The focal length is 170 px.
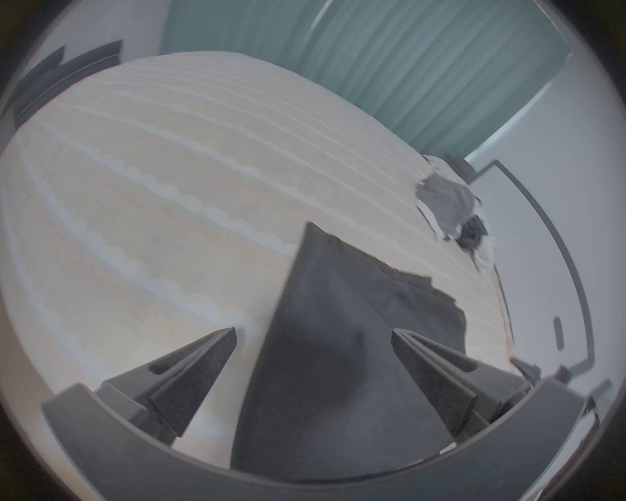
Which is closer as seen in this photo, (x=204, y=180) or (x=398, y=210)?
(x=204, y=180)

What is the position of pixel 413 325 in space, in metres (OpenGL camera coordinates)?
(0.117, -0.086, -0.168)

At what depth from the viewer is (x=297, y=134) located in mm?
283

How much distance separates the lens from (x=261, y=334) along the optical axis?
4.60 inches

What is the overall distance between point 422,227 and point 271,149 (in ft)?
1.134

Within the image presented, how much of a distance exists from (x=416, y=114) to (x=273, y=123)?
4.845ft

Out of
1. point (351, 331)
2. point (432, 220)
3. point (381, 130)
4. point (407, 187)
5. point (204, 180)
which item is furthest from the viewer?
point (381, 130)

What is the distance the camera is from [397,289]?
0.178 meters

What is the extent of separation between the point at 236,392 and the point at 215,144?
265 mm

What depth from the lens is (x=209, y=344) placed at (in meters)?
0.065

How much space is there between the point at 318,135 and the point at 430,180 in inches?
13.23

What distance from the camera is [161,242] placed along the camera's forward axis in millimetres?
109

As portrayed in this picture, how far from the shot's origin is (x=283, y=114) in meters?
0.304

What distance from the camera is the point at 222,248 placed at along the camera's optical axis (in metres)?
0.133

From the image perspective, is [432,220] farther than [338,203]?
Yes

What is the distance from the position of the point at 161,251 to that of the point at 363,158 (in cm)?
41.7

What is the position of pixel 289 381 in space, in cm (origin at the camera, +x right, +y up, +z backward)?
(-1.5, -8.8, -9.5)

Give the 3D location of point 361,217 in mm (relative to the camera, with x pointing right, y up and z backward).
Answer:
(73, 48, -242)

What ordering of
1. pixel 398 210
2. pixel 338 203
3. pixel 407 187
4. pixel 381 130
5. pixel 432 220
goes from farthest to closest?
pixel 381 130, pixel 407 187, pixel 432 220, pixel 398 210, pixel 338 203

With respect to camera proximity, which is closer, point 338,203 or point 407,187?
point 338,203

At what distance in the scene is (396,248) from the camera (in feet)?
0.817

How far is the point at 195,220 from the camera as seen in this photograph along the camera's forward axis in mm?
132

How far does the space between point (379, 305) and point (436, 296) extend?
0.118 meters
